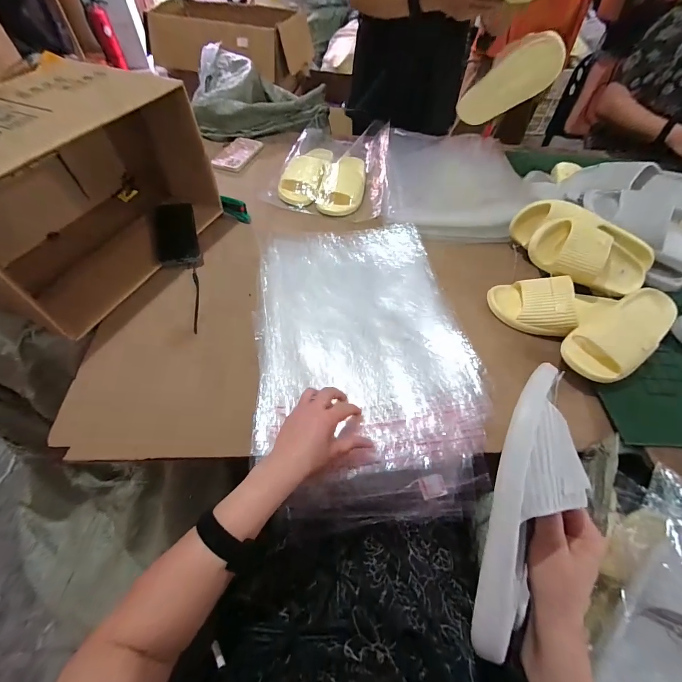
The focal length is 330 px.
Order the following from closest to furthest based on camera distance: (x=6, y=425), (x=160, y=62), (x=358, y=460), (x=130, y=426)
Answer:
(x=358, y=460) → (x=130, y=426) → (x=6, y=425) → (x=160, y=62)

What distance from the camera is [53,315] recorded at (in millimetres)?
638

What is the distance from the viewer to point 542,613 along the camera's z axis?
320 millimetres

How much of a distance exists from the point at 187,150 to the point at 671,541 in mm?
975

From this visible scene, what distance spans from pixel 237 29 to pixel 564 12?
5.093 ft

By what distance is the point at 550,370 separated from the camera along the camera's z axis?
0.325 m

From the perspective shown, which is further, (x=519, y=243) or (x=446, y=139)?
(x=446, y=139)

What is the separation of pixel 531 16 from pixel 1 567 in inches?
97.13

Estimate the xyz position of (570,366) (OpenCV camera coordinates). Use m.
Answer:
(0.390, 0.043, 0.567)

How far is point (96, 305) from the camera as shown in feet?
2.321

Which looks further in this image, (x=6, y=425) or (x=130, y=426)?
(x=6, y=425)

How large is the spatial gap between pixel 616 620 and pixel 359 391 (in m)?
0.401

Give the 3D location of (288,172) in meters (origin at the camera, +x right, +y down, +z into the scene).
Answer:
(-0.131, -0.418, 0.831)

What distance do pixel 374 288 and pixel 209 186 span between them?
1.412 ft

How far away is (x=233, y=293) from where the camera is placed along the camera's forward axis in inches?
29.03

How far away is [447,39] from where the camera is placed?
1001mm

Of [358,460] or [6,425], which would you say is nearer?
[358,460]

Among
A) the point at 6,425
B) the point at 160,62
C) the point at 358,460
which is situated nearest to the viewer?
the point at 358,460

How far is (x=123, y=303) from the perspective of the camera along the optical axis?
2.016 feet

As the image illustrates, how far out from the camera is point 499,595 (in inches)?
10.58

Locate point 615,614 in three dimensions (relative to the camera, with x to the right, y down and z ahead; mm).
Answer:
(321, 320, 392)

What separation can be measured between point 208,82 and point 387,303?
1194 millimetres

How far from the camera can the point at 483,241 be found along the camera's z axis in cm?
76.1
